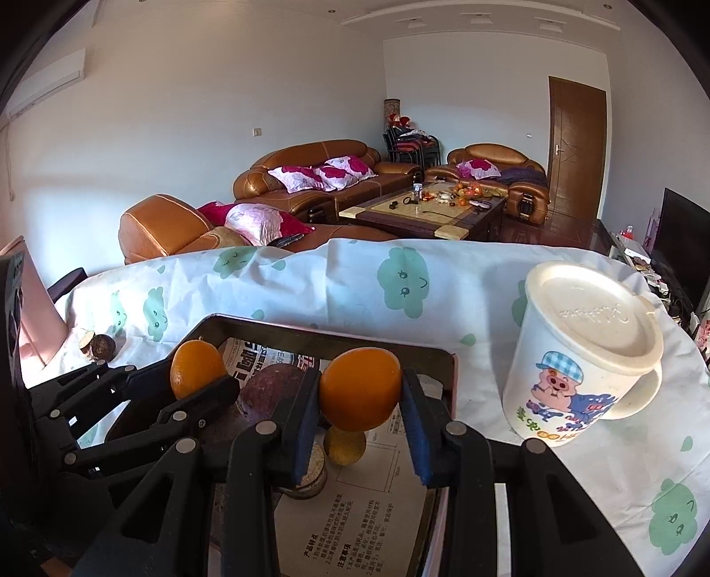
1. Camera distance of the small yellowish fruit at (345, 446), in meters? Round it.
0.14 meters.
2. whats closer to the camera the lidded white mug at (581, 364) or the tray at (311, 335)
The lidded white mug.
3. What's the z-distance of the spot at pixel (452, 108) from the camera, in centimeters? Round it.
313 centimeters.
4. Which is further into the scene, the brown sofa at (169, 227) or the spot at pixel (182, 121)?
The spot at pixel (182, 121).
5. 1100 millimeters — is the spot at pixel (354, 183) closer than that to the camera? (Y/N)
N.
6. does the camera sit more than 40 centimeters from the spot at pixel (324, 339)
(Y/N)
N.
